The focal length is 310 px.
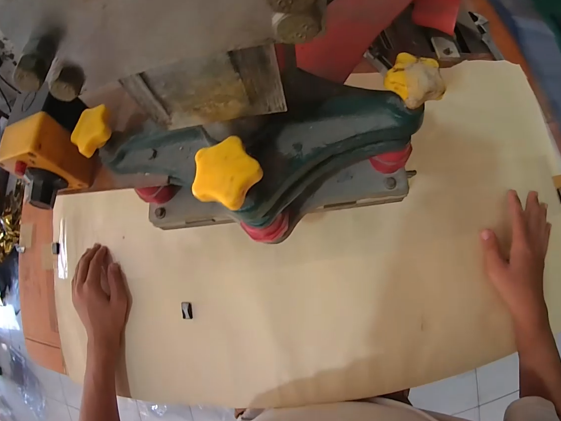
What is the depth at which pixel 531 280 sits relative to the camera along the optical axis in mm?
280

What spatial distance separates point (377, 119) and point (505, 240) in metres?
0.282

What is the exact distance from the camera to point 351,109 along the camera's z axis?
7.65 inches

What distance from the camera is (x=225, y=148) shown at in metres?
0.151

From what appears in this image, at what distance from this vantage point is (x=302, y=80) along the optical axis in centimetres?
20.7

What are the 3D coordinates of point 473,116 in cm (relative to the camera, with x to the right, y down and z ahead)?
(29.2, -14.6, 39.0)

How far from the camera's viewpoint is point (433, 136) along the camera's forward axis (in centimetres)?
40.4

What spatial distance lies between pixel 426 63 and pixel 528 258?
29.5 centimetres

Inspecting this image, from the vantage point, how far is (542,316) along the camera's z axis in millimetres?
271

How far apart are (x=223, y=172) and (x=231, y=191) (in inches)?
0.40

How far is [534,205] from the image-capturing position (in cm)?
31.7

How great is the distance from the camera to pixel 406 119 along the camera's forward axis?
0.610 ft

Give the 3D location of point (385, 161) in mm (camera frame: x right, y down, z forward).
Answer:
(87, -41, 244)

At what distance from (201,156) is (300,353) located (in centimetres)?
28.8

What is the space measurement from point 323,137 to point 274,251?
22.0cm

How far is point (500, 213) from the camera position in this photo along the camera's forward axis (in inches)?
13.86

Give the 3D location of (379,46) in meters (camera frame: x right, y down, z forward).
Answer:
(0.146, -0.258, 0.418)
